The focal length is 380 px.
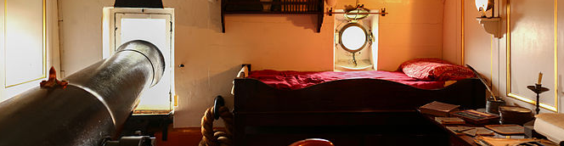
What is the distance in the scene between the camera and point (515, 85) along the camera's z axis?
8.86 ft

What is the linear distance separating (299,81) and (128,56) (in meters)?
1.38

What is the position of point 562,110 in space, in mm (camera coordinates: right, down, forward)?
(1602, 216, 2201)

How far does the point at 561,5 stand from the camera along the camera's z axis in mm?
2173

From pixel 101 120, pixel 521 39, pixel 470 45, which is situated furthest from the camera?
pixel 470 45

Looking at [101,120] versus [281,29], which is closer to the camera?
[101,120]

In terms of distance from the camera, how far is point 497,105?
89.7 inches

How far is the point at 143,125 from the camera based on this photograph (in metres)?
3.74

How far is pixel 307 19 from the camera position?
3911 millimetres

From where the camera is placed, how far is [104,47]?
381cm

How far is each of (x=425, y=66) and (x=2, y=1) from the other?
3226mm

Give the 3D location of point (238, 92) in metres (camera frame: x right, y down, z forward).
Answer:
(-0.31, 0.14, 2.71)

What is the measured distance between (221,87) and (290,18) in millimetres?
1014

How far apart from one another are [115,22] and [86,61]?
19.1 inches

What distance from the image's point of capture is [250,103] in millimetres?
2726

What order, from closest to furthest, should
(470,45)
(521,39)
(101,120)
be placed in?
(101,120)
(521,39)
(470,45)

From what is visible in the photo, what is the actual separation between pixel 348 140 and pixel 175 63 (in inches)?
78.6

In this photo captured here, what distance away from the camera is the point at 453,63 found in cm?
372

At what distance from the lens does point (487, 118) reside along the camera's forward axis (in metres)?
2.10

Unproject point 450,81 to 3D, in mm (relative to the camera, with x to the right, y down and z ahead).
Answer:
(1316, 63, 2993)

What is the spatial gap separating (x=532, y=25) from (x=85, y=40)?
3.75 metres

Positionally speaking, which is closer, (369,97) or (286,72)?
(369,97)
